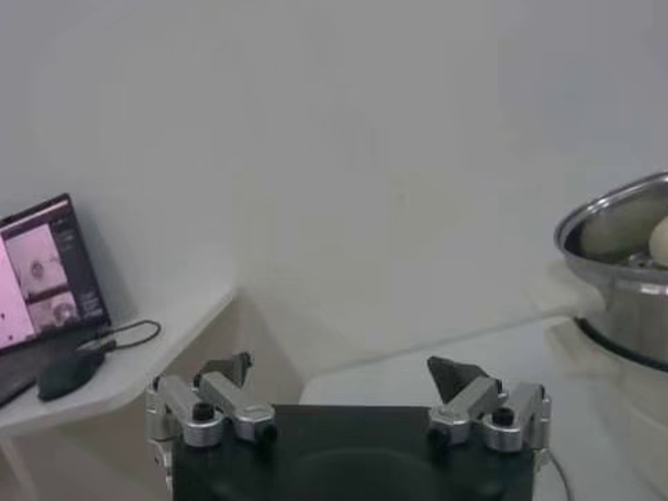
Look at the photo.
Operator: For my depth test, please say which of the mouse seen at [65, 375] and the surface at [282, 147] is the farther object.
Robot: The surface at [282, 147]
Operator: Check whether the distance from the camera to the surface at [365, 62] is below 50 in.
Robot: Yes
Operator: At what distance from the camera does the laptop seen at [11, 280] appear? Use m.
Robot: 0.853 m
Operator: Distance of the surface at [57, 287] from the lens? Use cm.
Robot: 83.1 cm
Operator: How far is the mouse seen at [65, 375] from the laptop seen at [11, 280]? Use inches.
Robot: 17.0 in
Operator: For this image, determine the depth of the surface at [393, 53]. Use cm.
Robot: 67.1 cm
